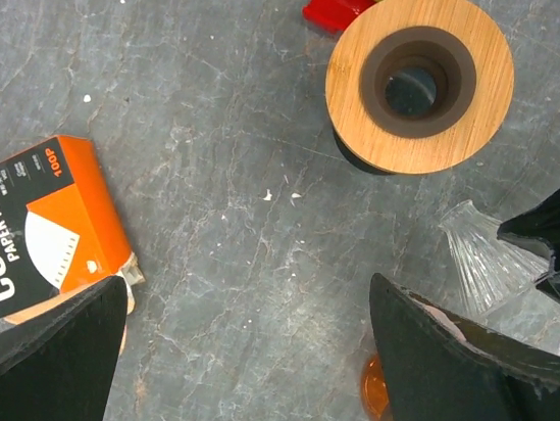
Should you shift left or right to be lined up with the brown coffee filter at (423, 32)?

Right.

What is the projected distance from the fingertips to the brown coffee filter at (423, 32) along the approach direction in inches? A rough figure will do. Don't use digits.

Six inches.

